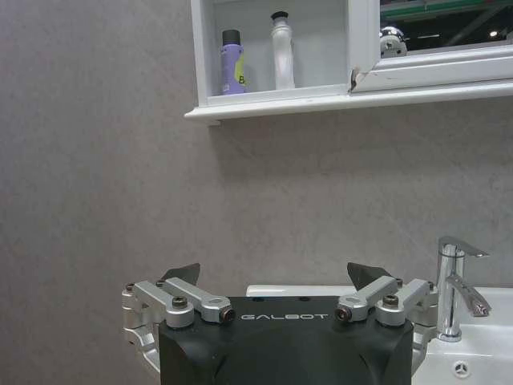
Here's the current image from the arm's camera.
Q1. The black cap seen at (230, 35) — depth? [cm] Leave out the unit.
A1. 58.4

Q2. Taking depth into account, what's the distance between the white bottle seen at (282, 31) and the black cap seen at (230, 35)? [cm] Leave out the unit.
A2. 9.8

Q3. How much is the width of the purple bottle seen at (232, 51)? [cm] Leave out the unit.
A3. 4.1

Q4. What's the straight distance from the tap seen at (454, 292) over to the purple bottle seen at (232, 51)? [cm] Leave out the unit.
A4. 59.5

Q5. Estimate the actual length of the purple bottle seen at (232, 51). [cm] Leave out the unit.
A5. 11.6

